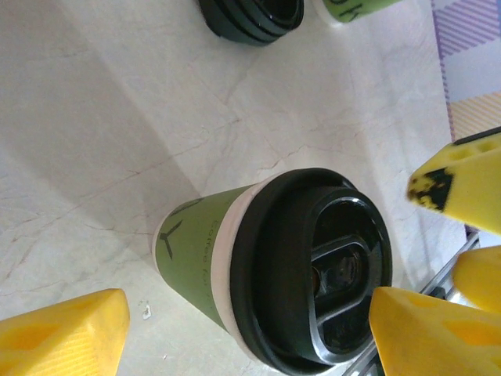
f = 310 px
> How should I move — left/right, up/down — so the gripper aims at the black lid near (311, 254)? I need it in m. Digits only. Use signs: + is right and up.
+0.023, +0.002
